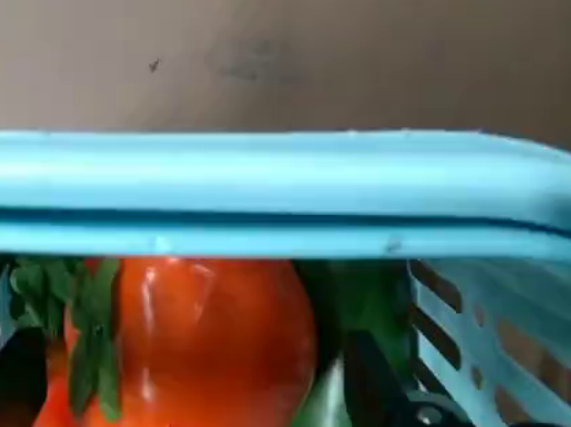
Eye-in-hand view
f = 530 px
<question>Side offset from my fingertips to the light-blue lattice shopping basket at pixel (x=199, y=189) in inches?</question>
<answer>0.2 in to the right</answer>
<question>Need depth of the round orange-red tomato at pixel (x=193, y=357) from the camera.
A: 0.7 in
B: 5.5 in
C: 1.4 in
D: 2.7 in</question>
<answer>B: 5.5 in</answer>
